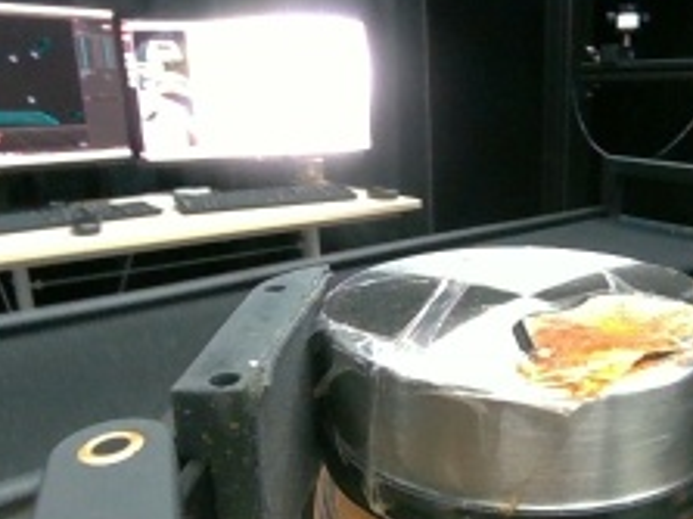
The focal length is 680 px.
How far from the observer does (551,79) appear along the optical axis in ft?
4.498

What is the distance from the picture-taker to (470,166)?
1.522 m

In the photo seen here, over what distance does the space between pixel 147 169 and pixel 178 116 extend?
0.633ft

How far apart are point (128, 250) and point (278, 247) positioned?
0.649 metres

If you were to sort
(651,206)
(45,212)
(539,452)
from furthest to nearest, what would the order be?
1. (45,212)
2. (651,206)
3. (539,452)

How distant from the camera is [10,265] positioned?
1.480 metres

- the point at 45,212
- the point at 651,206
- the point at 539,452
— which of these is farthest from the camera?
the point at 45,212

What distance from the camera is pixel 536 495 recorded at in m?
0.067

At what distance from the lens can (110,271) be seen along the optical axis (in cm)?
195.9

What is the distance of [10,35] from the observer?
1828 millimetres

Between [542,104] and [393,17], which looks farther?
[393,17]

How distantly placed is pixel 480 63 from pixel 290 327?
4.882ft

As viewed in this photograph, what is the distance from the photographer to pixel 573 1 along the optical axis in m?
1.301

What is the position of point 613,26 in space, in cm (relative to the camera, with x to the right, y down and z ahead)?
(54.8, -48.0, 133.2)

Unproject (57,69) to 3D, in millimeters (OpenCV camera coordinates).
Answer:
(-736, -489, 1894)

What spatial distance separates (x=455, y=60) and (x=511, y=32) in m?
0.141

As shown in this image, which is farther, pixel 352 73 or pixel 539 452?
pixel 352 73

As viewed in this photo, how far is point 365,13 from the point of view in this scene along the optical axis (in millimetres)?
2357

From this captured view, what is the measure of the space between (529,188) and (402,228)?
0.575m

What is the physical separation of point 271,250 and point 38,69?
768 millimetres

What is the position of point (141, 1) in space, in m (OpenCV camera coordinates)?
(-0.592, -0.759, 2.125)

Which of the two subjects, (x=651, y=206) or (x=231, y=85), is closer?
(x=651, y=206)

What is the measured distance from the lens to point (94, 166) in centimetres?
202.5
